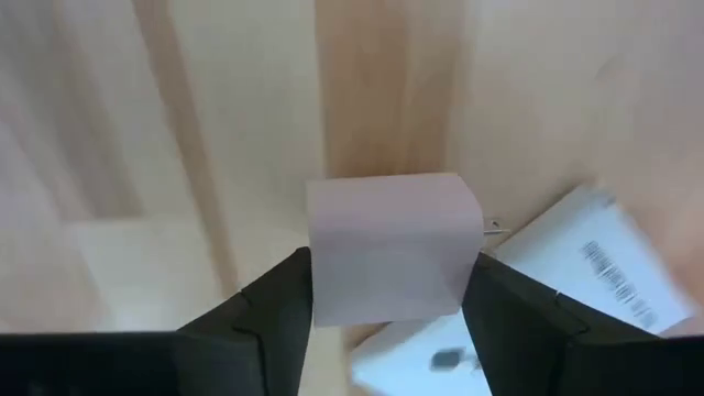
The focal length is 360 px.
Operator: Under 120 mm from the camera, the spot at pixel (417,237)? (yes/no)
Robot: Yes
Operator: Given the spot at pixel (615,193) and the spot at pixel (248,122), return the one closer to the camera. Tell me briefly.
Robot: It looks like the spot at pixel (248,122) is nearer.
Operator: Find the depth of the spot at pixel (308,44). Give it in millimetres. Tell me briefly.
Robot: Estimated at 91 mm.
Operator: how far apart the spot at pixel (308,44) and the spot at pixel (248,122)
Give it in millimetres. Tell me briefly.
Robot: approx 27 mm
